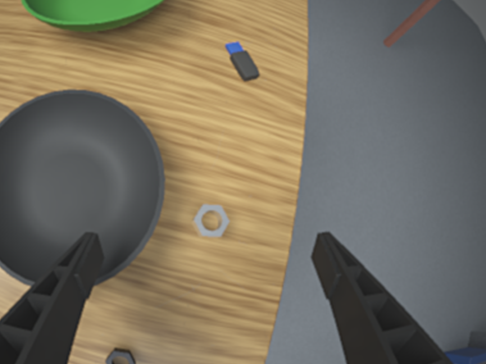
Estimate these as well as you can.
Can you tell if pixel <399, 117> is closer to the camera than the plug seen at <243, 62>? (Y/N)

N

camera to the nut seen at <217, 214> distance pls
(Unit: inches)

7.1 inches

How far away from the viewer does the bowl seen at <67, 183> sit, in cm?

15.3 centimeters

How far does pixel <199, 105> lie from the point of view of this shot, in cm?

20.2 centimeters

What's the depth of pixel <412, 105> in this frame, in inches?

67.8 inches

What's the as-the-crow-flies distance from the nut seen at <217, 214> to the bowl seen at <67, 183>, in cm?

9.7 centimeters

